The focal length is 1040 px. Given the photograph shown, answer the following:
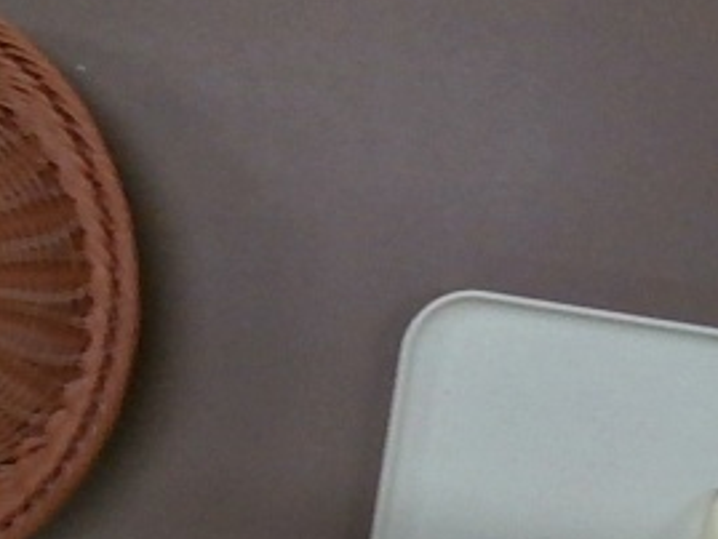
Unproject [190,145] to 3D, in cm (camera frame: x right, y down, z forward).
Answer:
(-8.2, -5.9, 52.4)

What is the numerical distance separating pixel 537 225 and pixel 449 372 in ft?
0.273

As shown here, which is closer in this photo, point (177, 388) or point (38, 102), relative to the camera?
point (38, 102)

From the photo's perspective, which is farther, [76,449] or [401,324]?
[401,324]

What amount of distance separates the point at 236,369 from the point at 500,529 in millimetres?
154

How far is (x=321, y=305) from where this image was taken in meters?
0.516

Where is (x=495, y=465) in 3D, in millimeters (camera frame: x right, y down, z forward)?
(68, 98, 504)

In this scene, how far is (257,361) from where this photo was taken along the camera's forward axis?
1.697 ft

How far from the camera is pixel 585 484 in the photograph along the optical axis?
1.642ft

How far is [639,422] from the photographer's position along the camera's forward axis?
19.65 inches

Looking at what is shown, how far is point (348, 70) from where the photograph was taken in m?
0.518

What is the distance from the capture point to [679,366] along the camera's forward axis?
1.634ft

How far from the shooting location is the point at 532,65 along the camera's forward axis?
51.1 centimetres

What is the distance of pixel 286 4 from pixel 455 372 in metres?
0.197

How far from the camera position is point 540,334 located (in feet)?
1.654

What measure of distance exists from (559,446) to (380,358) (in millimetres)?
98

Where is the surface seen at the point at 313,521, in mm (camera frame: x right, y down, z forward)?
(-23, 128, 512)

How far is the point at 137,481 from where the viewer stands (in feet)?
1.708

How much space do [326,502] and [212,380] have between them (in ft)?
0.277

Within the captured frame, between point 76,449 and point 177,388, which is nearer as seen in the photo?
point 76,449

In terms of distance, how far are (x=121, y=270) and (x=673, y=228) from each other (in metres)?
0.261
